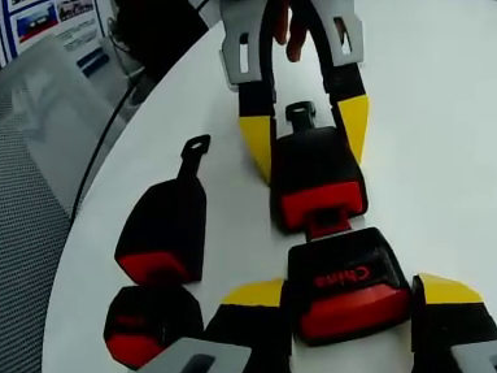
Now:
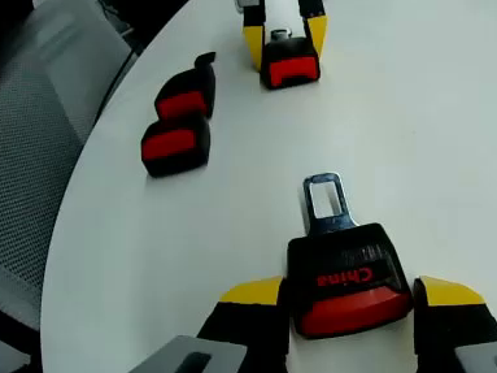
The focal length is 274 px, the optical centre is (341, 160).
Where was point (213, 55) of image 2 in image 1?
[207, 140]
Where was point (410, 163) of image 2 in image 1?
out of view
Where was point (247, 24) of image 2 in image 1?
[244, 112]
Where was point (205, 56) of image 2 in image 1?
[197, 141]
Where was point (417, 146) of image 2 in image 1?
out of view
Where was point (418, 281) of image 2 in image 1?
on the gripper
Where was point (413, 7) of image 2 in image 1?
[458, 51]
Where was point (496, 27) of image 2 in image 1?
out of view
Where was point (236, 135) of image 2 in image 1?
hidden
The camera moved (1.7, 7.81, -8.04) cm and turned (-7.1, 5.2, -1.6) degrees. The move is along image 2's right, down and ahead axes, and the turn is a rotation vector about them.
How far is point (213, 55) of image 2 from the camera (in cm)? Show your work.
Same point in image 1: (207, 140)
Lens distortion: too large to triangulate
Depth by eye ≈ 30.3 cm
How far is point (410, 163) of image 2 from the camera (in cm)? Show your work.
Same point in image 1: out of view, so can't triangulate
Depth by eye ≈ 17.8 cm
